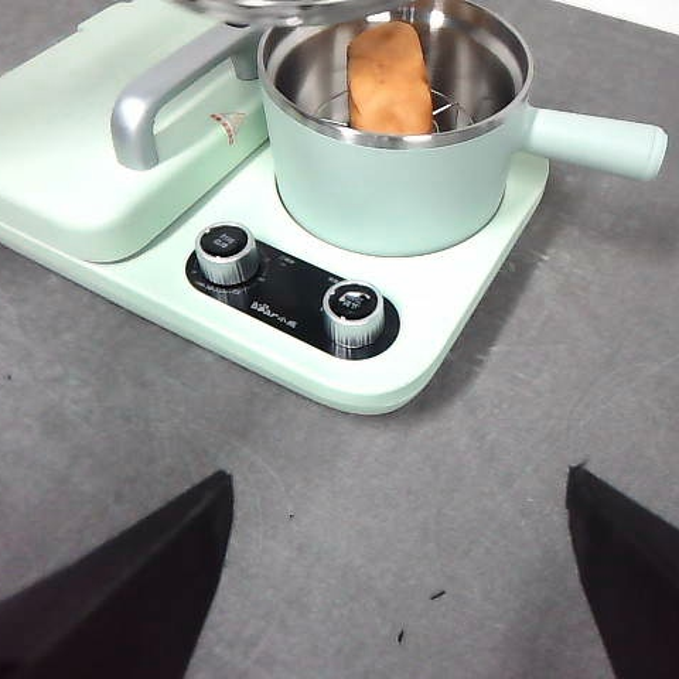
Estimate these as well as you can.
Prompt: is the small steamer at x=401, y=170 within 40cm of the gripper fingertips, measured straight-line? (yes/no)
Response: yes

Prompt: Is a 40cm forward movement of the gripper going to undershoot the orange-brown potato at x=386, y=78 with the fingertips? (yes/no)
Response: no

